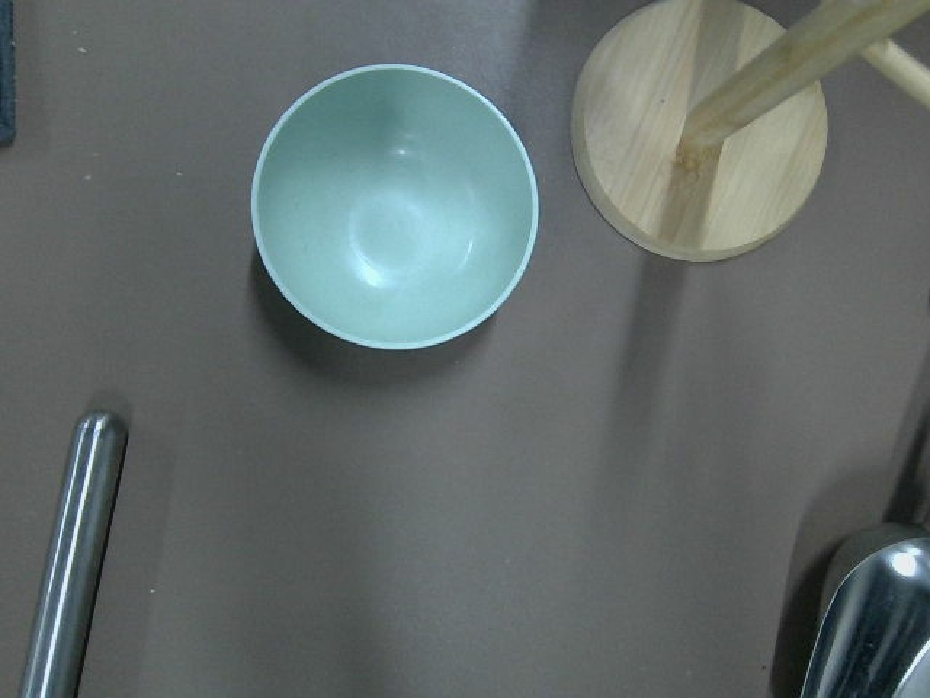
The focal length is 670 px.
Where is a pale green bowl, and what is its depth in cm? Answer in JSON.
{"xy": [395, 199], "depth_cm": 36.1}
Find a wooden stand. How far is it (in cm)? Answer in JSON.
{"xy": [699, 112], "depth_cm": 35.7}
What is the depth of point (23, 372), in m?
0.35
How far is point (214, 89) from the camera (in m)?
0.36
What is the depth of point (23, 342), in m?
0.35
